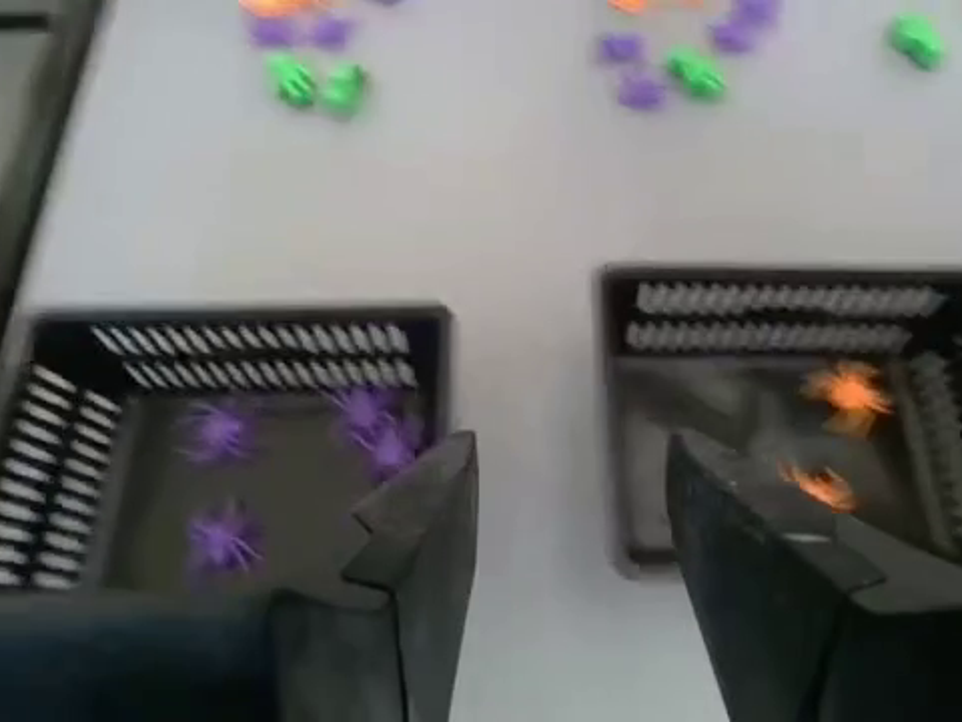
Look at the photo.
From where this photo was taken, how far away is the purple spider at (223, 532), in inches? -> 9.9 inches
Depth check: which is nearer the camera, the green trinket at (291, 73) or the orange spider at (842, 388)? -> the orange spider
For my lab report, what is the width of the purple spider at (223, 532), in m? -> 0.027 meters
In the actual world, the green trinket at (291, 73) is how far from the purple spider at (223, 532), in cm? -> 24.1 centimeters
